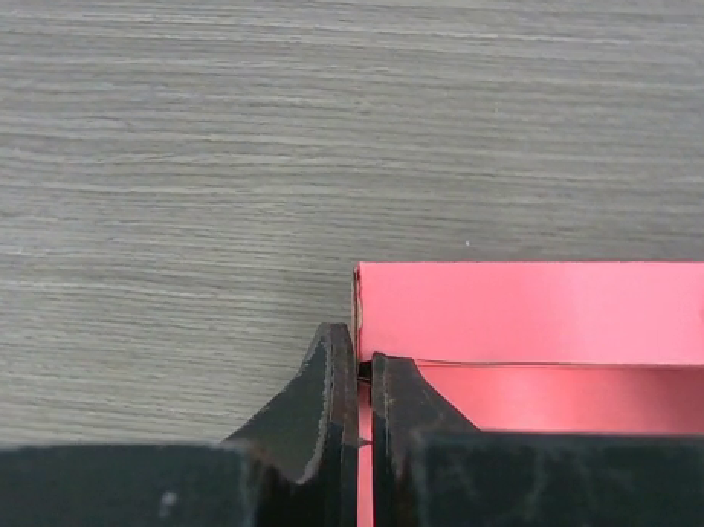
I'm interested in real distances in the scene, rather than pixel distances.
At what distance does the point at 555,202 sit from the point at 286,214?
9.4 cm

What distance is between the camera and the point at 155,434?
0.663 ft

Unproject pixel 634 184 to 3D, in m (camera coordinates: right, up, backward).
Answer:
(0.099, 0.028, -0.206)

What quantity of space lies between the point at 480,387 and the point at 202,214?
0.11 meters

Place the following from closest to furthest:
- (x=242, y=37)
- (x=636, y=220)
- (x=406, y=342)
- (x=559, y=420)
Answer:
(x=406, y=342), (x=559, y=420), (x=636, y=220), (x=242, y=37)

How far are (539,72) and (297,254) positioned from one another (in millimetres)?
110

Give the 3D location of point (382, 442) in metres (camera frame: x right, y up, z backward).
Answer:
(0.004, -0.025, -0.082)

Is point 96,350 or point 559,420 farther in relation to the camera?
point 96,350

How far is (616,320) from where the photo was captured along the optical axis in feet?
0.39

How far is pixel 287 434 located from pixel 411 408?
21 millimetres

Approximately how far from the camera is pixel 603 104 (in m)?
0.21

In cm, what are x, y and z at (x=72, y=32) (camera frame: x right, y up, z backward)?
(-10.7, 8.8, -23.5)

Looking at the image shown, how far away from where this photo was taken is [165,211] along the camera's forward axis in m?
0.22

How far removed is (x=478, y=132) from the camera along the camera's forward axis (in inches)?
8.43

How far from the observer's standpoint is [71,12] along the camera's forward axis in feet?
0.78

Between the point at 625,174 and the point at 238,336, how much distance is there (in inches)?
5.74

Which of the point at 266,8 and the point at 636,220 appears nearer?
the point at 636,220

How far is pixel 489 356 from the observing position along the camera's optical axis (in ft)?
0.39

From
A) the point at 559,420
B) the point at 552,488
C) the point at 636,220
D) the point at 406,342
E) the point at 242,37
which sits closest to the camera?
the point at 552,488

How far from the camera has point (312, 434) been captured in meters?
0.08

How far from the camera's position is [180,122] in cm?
22.4

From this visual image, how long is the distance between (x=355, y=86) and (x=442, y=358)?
0.435 feet

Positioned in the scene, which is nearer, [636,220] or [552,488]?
[552,488]
